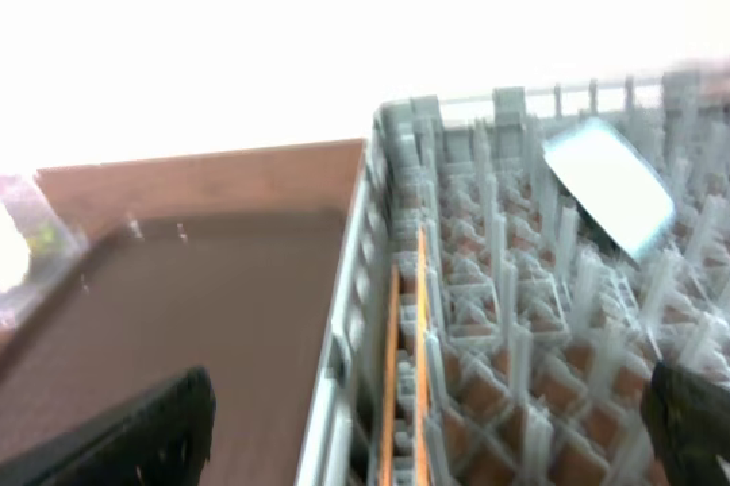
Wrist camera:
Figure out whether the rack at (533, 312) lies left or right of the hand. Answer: Right
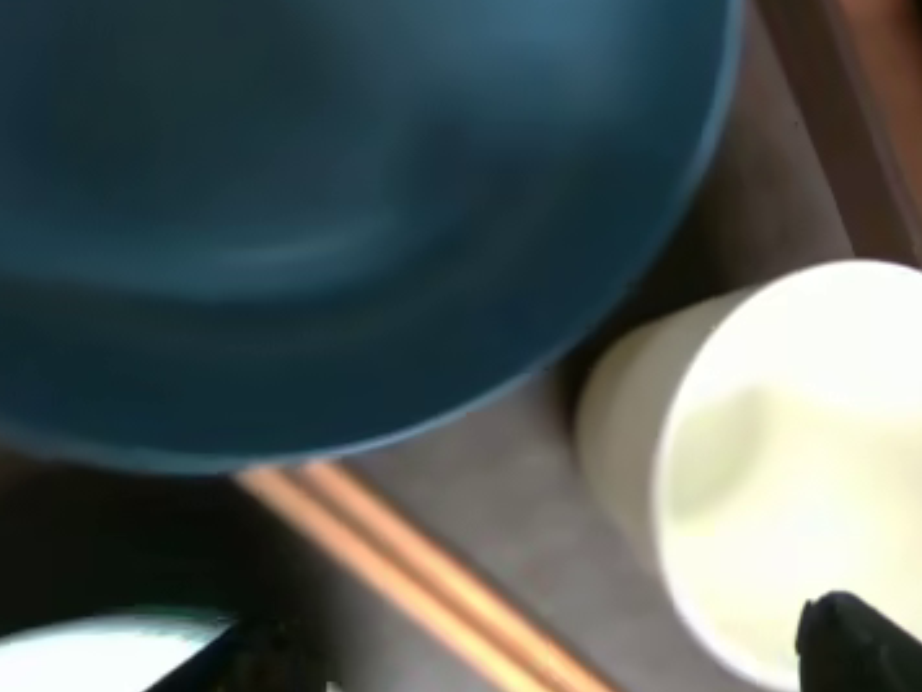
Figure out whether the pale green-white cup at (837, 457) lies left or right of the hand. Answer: Right
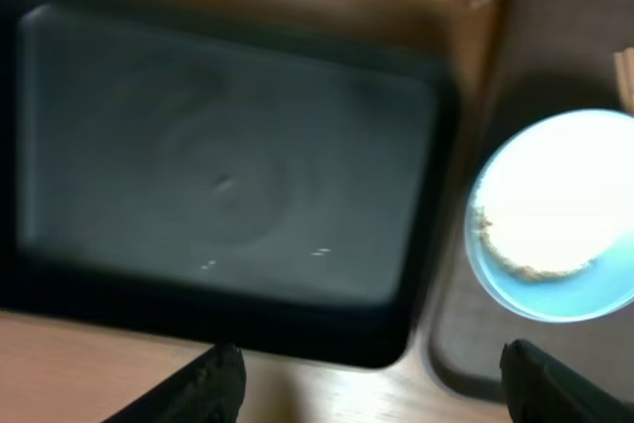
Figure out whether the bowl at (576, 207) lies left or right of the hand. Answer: Right
